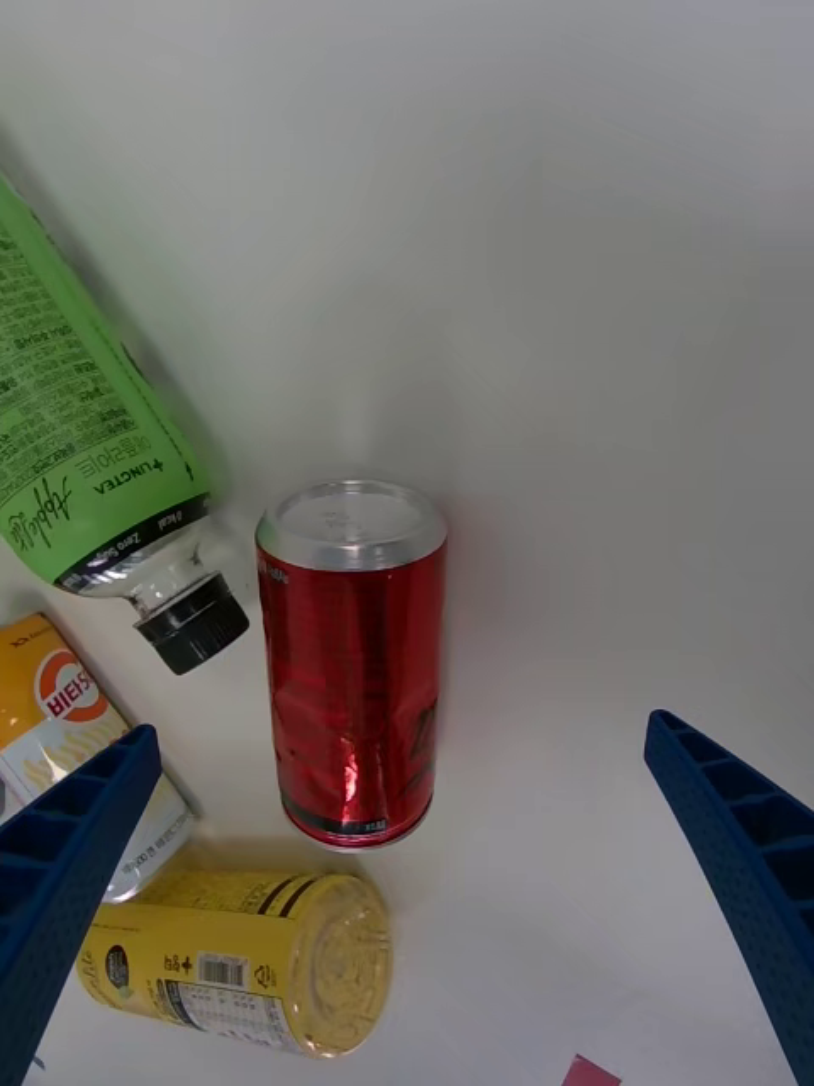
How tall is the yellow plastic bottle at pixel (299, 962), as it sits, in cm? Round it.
6 cm
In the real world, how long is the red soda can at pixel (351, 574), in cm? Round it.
11 cm
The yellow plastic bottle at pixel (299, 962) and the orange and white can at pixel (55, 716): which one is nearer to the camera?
The yellow plastic bottle
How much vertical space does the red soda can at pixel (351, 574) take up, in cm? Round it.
6 cm
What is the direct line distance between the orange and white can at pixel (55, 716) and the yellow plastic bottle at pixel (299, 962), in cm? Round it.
15 cm
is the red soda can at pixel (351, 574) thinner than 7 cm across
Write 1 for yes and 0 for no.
1
